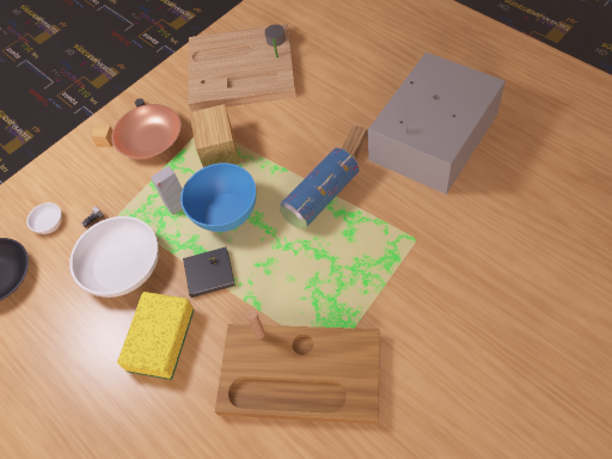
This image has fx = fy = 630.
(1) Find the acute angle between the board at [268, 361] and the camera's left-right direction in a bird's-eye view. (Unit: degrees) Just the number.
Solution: 4
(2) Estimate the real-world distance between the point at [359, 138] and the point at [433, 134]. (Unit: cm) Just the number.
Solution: 13.2
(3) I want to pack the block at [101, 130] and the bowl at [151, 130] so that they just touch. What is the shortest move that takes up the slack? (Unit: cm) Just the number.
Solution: 0.8
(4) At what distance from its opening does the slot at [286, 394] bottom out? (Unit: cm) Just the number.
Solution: 1.0
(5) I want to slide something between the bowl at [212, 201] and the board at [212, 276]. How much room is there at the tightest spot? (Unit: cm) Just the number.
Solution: 2.2
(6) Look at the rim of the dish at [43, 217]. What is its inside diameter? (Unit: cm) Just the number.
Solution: 5.1
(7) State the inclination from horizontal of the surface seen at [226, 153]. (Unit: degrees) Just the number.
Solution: 90
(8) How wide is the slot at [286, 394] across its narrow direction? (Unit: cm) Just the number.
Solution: 4.1
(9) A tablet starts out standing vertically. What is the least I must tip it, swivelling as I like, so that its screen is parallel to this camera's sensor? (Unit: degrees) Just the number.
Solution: 58
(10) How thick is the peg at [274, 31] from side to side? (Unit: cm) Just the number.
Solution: 3.6
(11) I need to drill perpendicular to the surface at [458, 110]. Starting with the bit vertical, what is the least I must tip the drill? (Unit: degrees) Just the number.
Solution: 1
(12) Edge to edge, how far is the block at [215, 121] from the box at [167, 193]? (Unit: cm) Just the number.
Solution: 5.6
